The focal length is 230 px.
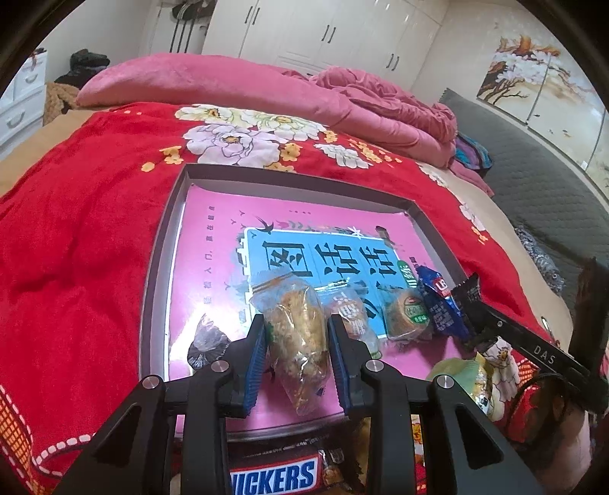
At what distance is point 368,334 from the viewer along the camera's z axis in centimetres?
14.0

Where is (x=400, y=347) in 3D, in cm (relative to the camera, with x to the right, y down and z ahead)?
(8.4, 7.2, 17.4)

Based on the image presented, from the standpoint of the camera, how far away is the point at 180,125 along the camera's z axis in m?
0.30

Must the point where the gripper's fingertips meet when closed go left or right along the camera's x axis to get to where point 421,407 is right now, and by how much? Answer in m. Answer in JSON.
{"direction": "right", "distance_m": 0.042}

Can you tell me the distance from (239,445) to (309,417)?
4.5 cm

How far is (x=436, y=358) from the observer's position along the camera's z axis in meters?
0.18

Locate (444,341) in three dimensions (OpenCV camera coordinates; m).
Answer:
(0.143, 0.080, 0.192)

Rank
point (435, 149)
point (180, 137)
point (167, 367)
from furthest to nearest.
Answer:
point (435, 149) > point (180, 137) > point (167, 367)

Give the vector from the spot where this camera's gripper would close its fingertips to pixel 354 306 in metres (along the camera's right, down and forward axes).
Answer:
(0.035, -0.006, 0.017)

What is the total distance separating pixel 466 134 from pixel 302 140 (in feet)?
5.77

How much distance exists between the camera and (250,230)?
0.21m

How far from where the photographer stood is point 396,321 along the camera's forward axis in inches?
6.66

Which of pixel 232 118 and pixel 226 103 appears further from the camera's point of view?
pixel 226 103

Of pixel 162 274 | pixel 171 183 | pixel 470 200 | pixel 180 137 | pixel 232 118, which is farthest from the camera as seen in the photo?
pixel 470 200

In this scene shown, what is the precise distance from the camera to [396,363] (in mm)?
163

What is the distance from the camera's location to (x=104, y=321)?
0.11 m

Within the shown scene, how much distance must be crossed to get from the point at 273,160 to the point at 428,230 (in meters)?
0.23

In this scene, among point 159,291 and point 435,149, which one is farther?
point 435,149

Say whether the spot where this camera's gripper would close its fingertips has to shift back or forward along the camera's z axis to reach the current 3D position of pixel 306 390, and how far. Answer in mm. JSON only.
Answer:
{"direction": "back", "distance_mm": 29}

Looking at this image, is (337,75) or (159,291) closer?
(159,291)

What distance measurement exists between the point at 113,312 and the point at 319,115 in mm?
601

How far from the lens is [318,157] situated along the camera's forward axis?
0.33 m

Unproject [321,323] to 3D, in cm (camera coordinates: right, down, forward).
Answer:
(1.0, 3.0, 11.2)

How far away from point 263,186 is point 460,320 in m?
0.23

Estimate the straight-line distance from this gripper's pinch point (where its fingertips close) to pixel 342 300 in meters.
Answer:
0.04

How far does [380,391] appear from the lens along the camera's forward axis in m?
0.06

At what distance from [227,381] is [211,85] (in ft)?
1.91
